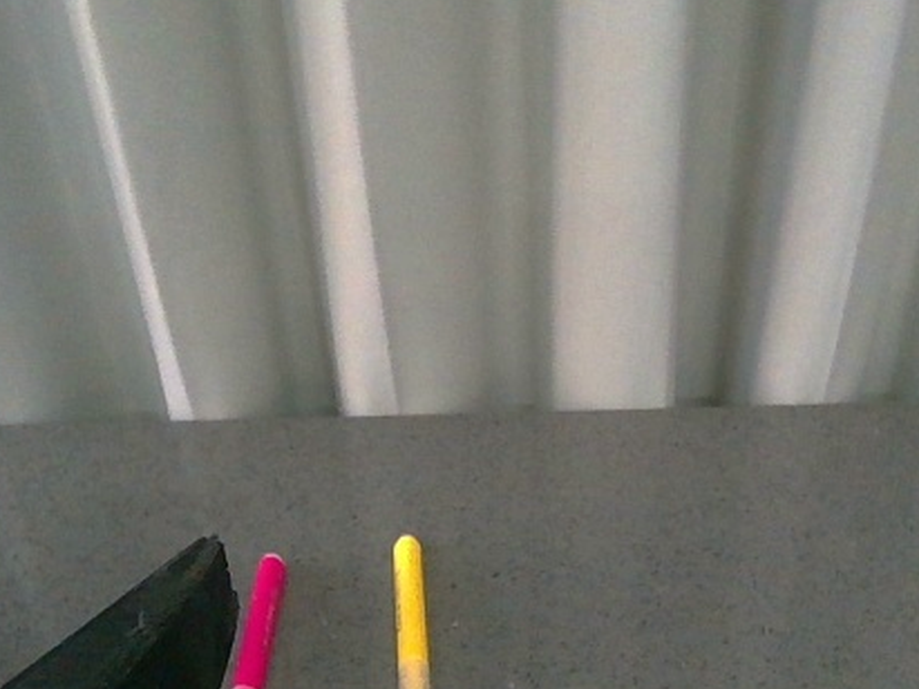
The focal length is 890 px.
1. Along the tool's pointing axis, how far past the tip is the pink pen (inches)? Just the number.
9.6
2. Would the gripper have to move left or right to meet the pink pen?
left
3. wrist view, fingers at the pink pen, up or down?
down
